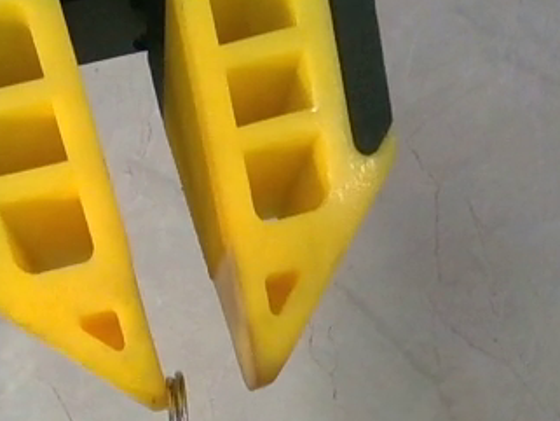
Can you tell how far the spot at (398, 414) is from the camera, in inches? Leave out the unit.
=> 12.0
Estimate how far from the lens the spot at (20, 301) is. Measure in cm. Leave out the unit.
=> 8.5
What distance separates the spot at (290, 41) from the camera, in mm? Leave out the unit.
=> 94
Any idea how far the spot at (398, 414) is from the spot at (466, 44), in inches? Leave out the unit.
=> 9.9
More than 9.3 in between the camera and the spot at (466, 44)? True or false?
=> True
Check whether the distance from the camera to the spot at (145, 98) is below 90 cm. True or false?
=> True
